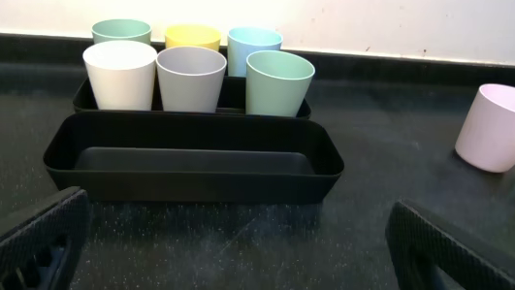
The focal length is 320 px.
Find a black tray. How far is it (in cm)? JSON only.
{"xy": [137, 155], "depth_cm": 33.9}
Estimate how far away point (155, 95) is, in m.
0.377
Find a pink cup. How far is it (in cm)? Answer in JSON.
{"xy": [498, 135], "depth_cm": 34.8}
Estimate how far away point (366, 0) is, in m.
0.495
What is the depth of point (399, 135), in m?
0.422
